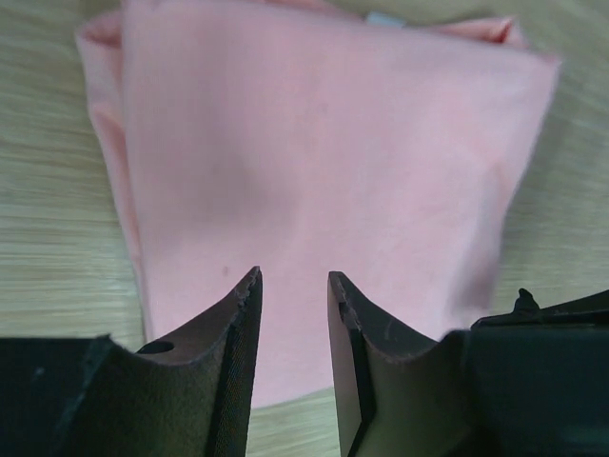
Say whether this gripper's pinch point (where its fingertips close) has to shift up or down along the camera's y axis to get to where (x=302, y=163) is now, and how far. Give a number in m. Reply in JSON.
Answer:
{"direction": "up", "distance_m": 0.050}

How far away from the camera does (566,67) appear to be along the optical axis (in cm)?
25.3

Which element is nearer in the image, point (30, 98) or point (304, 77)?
point (30, 98)

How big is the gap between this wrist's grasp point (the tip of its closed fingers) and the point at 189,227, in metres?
0.053

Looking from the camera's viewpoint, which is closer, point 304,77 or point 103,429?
point 103,429

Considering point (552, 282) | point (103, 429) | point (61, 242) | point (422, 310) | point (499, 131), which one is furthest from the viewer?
point (552, 282)

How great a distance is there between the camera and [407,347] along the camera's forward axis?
73 millimetres

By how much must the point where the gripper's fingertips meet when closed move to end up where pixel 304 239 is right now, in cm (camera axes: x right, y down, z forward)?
(0.3, -1.4, 4.3)

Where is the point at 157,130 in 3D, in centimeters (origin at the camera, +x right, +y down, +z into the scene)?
(-5.9, -4.0, 14.8)

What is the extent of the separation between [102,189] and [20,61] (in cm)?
5.2

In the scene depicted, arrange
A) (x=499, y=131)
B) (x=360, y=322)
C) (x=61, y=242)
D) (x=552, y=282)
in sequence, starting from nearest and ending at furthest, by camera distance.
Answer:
(x=360, y=322)
(x=61, y=242)
(x=499, y=131)
(x=552, y=282)

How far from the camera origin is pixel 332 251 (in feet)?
0.662

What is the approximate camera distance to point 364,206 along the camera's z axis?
0.663 ft

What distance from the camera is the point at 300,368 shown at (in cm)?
21.9

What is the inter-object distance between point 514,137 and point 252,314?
0.207 metres

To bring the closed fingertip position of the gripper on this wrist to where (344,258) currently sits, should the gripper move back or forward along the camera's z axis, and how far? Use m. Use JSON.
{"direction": "forward", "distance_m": 0.057}

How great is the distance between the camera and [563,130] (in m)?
0.280

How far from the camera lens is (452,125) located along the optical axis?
21.2 centimetres

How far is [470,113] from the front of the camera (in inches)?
8.40

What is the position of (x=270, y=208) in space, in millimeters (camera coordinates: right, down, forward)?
(-17, -11, 178)

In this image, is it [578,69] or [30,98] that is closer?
[30,98]

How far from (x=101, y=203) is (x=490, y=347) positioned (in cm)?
16.3

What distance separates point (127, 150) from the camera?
0.496 ft

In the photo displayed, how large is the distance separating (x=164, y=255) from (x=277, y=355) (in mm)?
87

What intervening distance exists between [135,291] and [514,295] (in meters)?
0.324

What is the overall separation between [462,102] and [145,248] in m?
0.184

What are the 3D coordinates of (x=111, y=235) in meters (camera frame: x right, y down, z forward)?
(-0.086, 0.002, 0.165)
